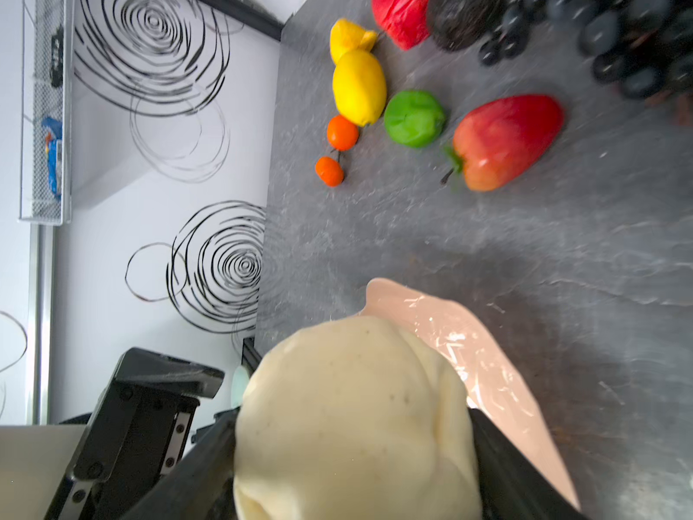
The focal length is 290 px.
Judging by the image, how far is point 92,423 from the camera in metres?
0.180

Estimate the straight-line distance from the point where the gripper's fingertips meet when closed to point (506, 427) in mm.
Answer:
174

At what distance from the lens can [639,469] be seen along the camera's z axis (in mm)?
168

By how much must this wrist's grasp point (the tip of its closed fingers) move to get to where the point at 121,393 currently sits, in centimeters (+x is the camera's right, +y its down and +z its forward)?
(-14.8, 3.2, 9.9)

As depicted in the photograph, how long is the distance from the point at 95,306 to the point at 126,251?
116 mm

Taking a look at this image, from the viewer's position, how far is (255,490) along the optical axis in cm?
6.7

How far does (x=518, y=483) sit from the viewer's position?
65 mm

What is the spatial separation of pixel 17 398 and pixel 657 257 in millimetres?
903

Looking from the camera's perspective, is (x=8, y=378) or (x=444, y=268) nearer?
(x=444, y=268)

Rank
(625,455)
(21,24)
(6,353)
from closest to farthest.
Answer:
(625,455) → (21,24) → (6,353)

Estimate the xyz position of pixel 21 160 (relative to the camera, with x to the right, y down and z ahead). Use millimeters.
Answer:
(-508, -147, 461)

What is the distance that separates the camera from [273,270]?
645 millimetres

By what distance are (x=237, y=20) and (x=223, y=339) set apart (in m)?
0.715

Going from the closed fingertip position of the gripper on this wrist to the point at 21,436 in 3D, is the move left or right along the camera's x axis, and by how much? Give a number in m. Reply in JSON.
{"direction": "left", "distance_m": 0.194}

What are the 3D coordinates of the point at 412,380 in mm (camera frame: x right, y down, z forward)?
(16, 28, 72)

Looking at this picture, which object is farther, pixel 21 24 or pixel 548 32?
pixel 21 24

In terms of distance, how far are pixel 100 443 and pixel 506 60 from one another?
1.266ft

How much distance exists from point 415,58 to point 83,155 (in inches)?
24.62

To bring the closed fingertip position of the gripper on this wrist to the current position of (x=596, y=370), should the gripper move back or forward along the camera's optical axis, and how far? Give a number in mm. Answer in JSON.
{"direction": "forward", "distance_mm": 91}

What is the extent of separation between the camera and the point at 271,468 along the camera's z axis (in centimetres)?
6.5

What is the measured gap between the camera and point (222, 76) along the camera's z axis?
67.1cm

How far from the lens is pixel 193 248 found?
685 mm

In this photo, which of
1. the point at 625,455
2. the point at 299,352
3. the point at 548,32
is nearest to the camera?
the point at 299,352

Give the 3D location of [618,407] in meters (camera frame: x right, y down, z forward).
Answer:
(0.168, 0.085, 0.176)

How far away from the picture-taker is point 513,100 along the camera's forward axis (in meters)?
0.206

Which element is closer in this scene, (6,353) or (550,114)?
(550,114)

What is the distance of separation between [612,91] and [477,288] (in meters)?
0.155
